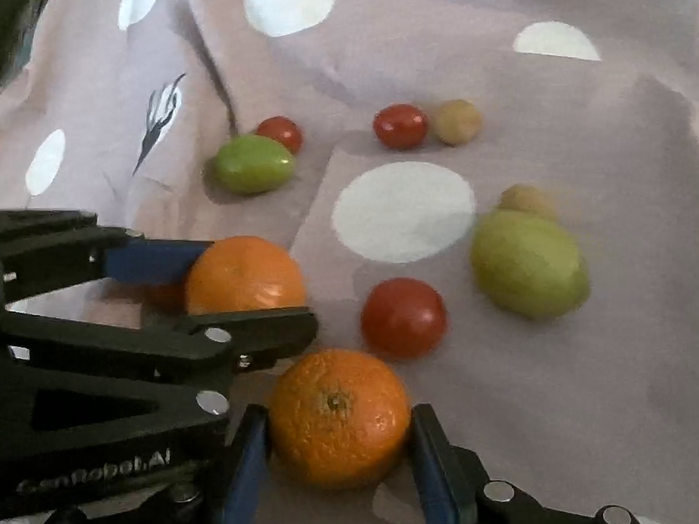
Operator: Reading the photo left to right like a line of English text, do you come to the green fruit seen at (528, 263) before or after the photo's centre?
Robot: after
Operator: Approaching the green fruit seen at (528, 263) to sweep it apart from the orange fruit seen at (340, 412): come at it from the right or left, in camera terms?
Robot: left
